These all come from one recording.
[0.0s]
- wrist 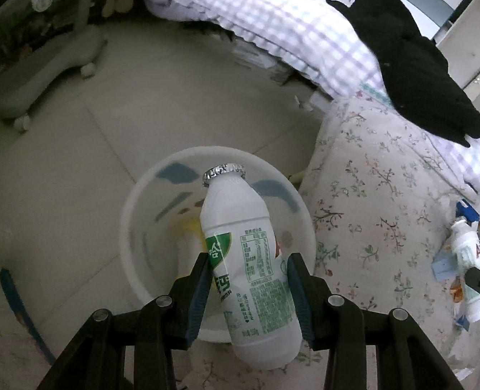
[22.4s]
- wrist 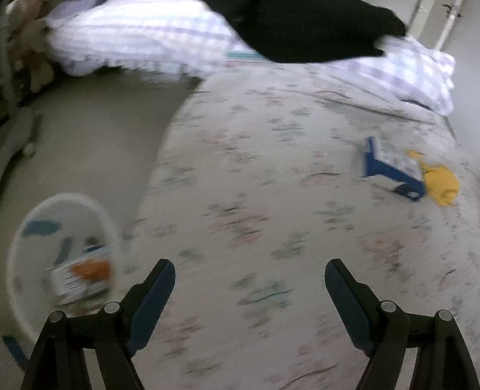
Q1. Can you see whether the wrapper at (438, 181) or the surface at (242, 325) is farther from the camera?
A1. the wrapper at (438, 181)

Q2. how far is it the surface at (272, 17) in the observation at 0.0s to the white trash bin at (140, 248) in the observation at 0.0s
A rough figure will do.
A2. approximately 60 centimeters

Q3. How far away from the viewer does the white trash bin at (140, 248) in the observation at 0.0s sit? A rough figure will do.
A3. approximately 19 centimeters

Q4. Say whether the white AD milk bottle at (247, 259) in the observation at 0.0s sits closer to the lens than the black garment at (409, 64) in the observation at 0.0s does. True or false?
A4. true

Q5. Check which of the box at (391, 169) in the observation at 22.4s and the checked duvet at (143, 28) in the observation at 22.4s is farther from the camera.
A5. the checked duvet

